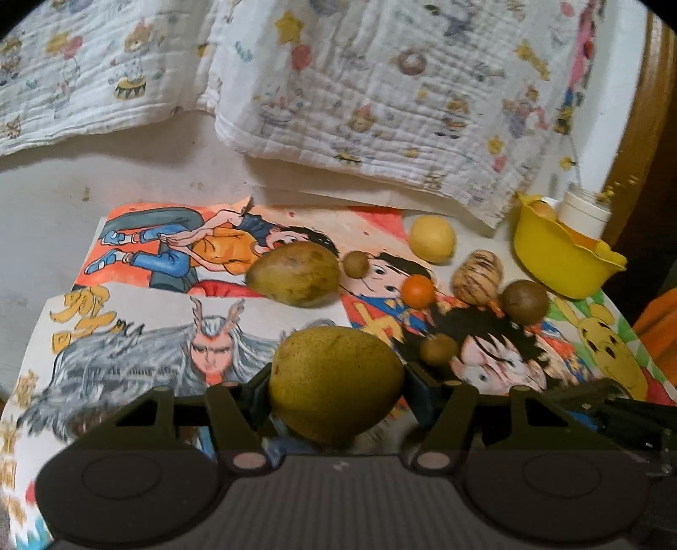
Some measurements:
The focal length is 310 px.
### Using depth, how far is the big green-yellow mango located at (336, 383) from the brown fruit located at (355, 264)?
about 19.7 centimetres

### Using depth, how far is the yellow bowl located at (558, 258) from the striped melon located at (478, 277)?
about 18.1 centimetres

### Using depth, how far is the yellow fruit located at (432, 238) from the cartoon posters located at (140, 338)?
about 31.0 centimetres

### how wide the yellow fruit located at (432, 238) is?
about 5.6 centimetres

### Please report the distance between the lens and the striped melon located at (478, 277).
about 29.4 centimetres

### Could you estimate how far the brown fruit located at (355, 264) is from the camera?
about 30.1 centimetres

